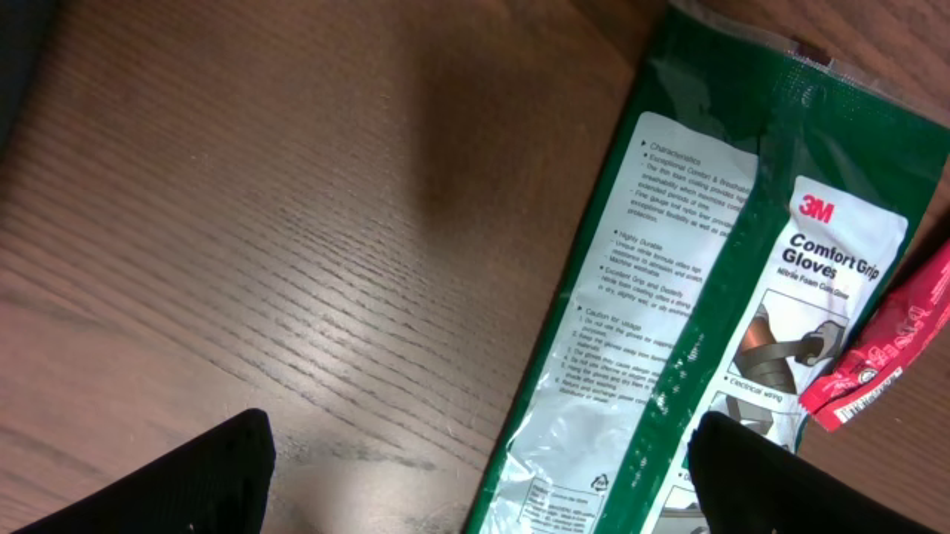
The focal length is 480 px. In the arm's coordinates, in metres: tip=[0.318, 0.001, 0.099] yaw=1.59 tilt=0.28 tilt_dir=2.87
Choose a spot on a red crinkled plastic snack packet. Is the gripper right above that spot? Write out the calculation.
Red crinkled plastic snack packet: pixel (906, 325)
Where the gripper would land: (455, 299)
Gap right in the picture: about 0.190 m
Gap up in the picture: about -0.009 m
Picture right, in the arm's axes = (cos(yaw), sin(yaw)) = (cos(1.59), sin(1.59)) = (-0.019, 1.000)
Picture up, in the arm's axes = (-sin(yaw), cos(yaw)) = (-1.000, -0.019)
Move = gap right * picture right + gap up * picture up = 0.190 * (-0.019, 1.000) + (-0.009) * (-1.000, -0.019) = (0.005, 0.190) m
Goal = tip + move = (0.318, 0.001) + (0.005, 0.190) = (0.323, 0.191) m
Length of the move = sqrt(0.005^2 + 0.190^2) = 0.190 m
Lined up (within 0.02 m)? 0.190 >= 0.02, so no
